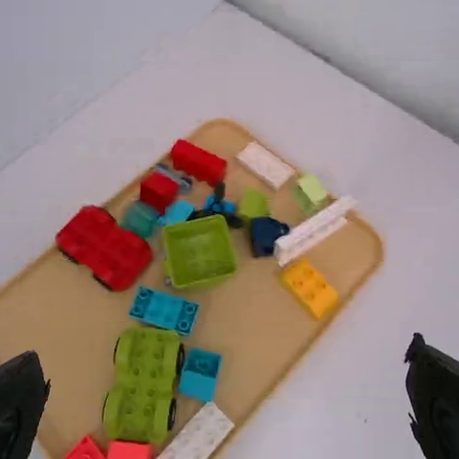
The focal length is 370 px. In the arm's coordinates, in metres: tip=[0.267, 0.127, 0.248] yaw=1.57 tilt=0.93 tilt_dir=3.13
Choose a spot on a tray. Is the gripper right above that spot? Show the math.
Tray: at (245, 335)
Where the gripper would land: (220, 407)
Error right in the picture ≈ 0.025 m
Error up in the picture ≈ 0.066 m
Picture right, in the arm's axes = (cos(yaw), sin(yaw)) = (cos(1.57), sin(1.57)) = (0.001, 1.000)
Picture up, in the arm's axes = (-sin(yaw), cos(yaw)) = (-1.000, 0.001)
Move = error right × picture right + error up × picture up = 0.025 × (0.001, 1.000) + 0.066 × (-1.000, 0.001) = (-0.066, 0.025) m
Target = tip + move = (0.267, 0.127) + (-0.066, 0.025) = (0.201, 0.152) m
Distance to move = √((-0.066)² + 0.025²) = 0.071 m
Lined up (within 0.02 m)? 0.071 ≥ 0.02, so no
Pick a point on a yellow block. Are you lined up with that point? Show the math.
Yellow block: at (311, 290)
Where the gripper would land: (220, 407)
Error right in the picture ≈ 0.090 m
Error up in the picture ≈ 0.106 m
Picture right, in the arm's axes = (cos(yaw), sin(yaw)) = (cos(1.57), sin(1.57)) = (0.001, 1.000)
Picture up, in the arm's axes = (-sin(yaw), cos(yaw)) = (-1.000, 0.001)
Move = error right × picture right + error up × picture up = 0.090 × (0.001, 1.000) + 0.106 × (-1.000, 0.001) = (-0.106, 0.090) m
Target = tip + move = (0.267, 0.127) + (-0.106, 0.090) = (0.161, 0.217) m
Distance to move = √((-0.106)² + 0.090²) = 0.139 m
Lined up (within 0.02 m)? 0.139 ≥ 0.02, so no
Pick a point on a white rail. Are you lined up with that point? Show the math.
White rail: at (316, 230)
Where the gripper would land: (220, 407)
Error right in the picture ≈ 0.097 m
Error up in the picture ≈ 0.161 m
Picture right, in the arm's axes = (cos(yaw), sin(yaw)) = (cos(1.57), sin(1.57)) = (0.001, 1.000)
Picture up, in the arm's axes = (-sin(yaw), cos(yaw)) = (-1.000, 0.001)
Move = error right × picture right + error up × picture up = 0.097 × (0.001, 1.000) + 0.161 × (-1.000, 0.001) = (-0.161, 0.097) m
Target = tip + move = (0.267, 0.127) + (-0.161, 0.097) = (0.106, 0.224) m
Distance to move = √((-0.161)² + 0.097²) = 0.188 m
Lined up (within 0.02 m)? 0.188 ≥ 0.02, so no
